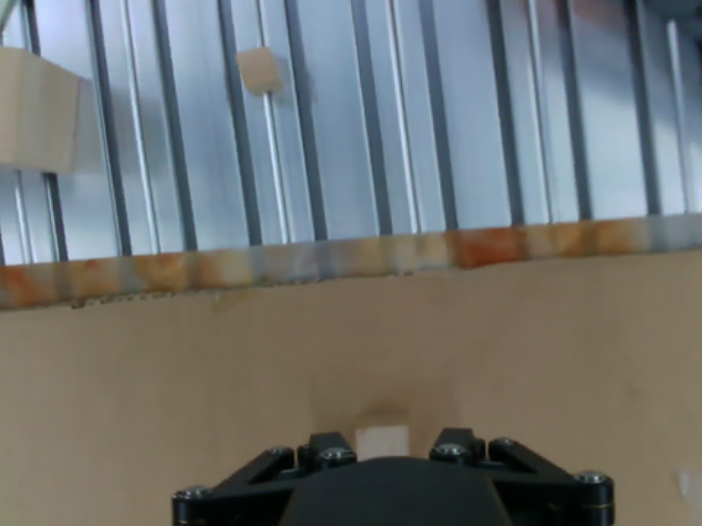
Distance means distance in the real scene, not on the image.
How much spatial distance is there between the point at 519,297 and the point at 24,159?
0.283 meters

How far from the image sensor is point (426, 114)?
0.398 metres

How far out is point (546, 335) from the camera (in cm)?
37.9

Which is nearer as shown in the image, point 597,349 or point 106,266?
point 597,349

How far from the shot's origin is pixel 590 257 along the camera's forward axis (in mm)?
380

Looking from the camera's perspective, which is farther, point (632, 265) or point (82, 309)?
point (82, 309)

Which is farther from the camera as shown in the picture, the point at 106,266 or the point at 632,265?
the point at 106,266

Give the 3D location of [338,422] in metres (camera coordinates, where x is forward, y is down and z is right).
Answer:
(0.388, 0.094, -0.007)

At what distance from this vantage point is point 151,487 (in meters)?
0.397

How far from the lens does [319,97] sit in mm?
405

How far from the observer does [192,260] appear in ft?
1.338

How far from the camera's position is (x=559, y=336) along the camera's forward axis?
14.90 inches

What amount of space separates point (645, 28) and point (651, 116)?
0.052 meters

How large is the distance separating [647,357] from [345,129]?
8.80 inches

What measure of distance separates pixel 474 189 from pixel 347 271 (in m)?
0.091

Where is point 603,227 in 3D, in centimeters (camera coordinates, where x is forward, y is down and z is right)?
(38.4, -2.1, 15.0)

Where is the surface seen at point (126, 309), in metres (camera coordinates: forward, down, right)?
(0.405, 0.028, -0.133)

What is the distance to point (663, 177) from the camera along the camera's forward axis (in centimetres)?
38.3

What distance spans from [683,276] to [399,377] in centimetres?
17.6

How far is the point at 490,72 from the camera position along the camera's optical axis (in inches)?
15.54

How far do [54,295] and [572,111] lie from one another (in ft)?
1.087
